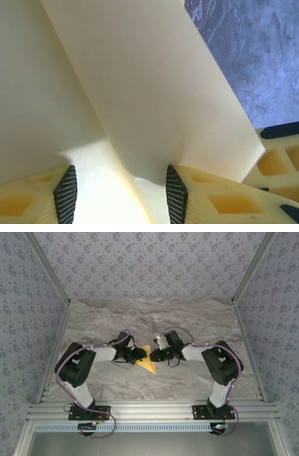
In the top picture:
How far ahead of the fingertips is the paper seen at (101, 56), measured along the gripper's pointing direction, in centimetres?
0.9 centimetres.
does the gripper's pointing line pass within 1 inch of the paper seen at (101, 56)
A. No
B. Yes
A. No
